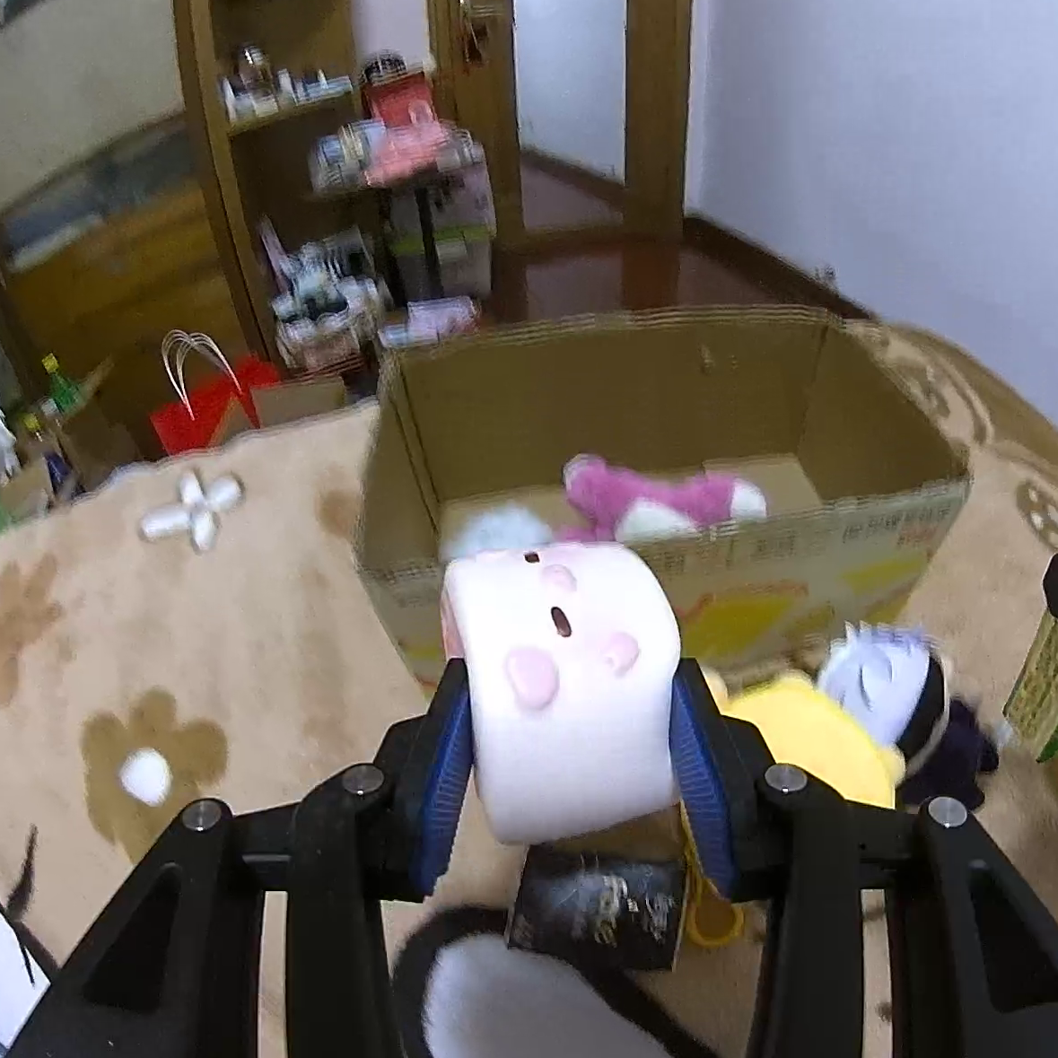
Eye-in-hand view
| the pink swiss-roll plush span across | 4 centimeters. |
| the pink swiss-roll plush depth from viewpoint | 11 centimeters. |
